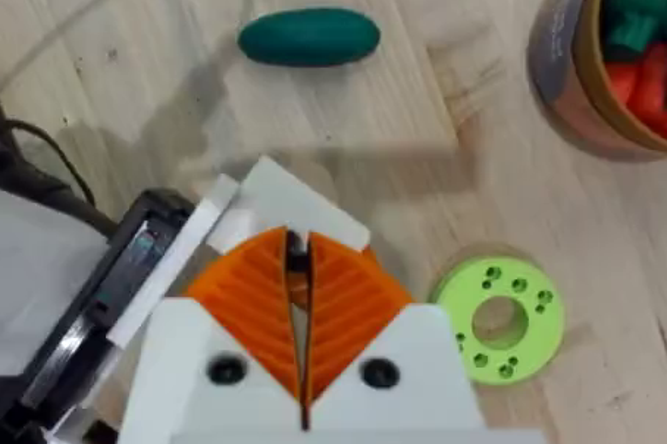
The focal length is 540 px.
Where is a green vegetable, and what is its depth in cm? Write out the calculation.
Location: (309, 38)
Edge pixels: (237, 37), (379, 37)
Size in the image = 379 − 237 = 142 px
Actual size ≈ 9.1 cm
Distance from the camera = focal length × actual size ÷ size in the image = 540 × 9.1 ÷ 142 = 34.6 cm
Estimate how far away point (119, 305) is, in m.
0.189
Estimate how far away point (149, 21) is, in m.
0.362
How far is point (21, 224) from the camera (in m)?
0.164
